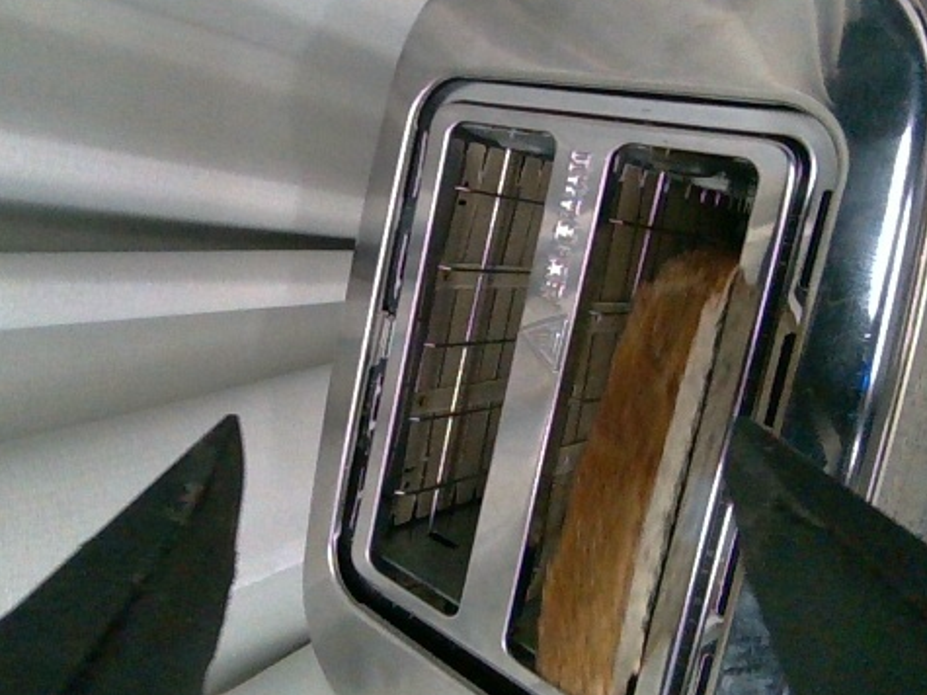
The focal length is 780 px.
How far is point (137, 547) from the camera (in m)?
0.07
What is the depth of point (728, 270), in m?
0.17
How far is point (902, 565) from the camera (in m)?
0.07
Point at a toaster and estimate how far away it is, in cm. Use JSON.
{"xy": [623, 96], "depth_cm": 19.0}
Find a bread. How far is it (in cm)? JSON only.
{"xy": [605, 565], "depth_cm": 18.9}
